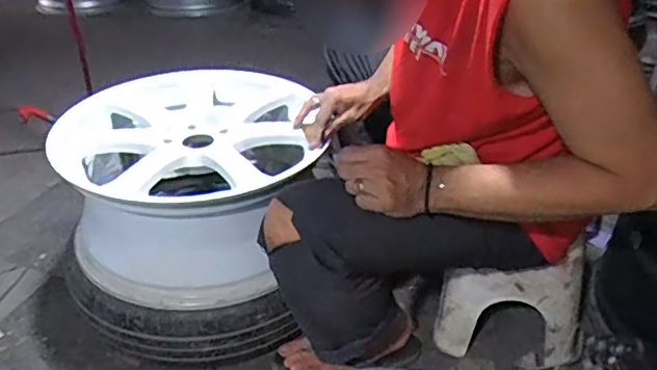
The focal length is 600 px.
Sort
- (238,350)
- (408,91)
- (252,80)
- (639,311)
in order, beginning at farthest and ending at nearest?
(252,80), (238,350), (639,311), (408,91)

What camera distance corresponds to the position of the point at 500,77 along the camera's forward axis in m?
0.68

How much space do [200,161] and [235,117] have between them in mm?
188

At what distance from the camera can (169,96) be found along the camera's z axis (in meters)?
1.13

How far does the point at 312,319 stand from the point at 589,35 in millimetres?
506

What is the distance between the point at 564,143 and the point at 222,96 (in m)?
0.68

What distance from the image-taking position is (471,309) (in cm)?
100.2

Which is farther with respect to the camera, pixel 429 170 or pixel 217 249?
pixel 217 249

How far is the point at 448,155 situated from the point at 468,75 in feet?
0.43

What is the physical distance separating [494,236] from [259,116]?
1.805ft

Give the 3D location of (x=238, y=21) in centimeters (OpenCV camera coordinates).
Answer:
(-37.8, -68.8, 252.1)

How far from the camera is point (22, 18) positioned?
5.621ft

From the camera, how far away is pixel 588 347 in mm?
940

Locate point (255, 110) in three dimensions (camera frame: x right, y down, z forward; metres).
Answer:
(-0.141, -0.143, 1.152)

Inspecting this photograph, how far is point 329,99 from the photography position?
0.98 meters

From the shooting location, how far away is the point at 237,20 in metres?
2.52

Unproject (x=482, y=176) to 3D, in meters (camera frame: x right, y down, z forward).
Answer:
(0.180, -0.010, 0.698)

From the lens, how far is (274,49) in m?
2.55

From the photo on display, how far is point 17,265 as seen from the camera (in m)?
1.24

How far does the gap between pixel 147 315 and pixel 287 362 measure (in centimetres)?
24.6

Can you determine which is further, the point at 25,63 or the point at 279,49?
the point at 279,49

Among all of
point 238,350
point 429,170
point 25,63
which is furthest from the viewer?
point 25,63

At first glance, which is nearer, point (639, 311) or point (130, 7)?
point (639, 311)
